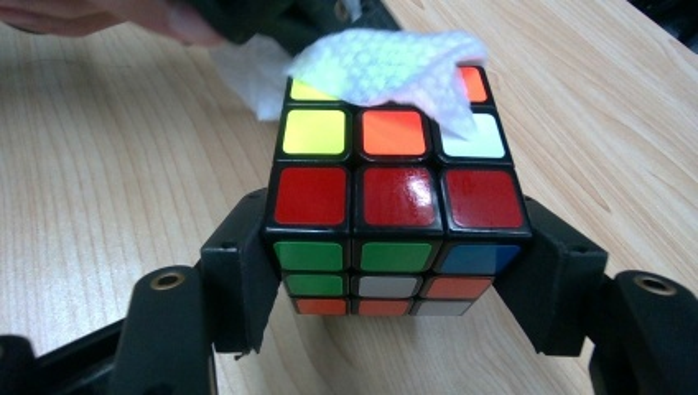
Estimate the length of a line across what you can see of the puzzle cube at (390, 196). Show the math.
Real size ≈ 4.9 cm
Edge pixels: (268, 208), (517, 185)
Size in pixels = √((517 − 268)² + (208 − 185)²) = 250 px
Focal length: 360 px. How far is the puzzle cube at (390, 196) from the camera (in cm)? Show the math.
Depth = focal length × real size / size in pixels = 360 × 4.9 / 250 = 7.1 cm
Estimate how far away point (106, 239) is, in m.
0.137
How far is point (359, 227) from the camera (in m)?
0.065
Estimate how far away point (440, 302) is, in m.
0.094
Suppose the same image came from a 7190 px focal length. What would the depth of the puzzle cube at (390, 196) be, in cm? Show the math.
Depth = focal length × real size / size in pixels = 7190 × 4.9 / 250 = 140.9 cm
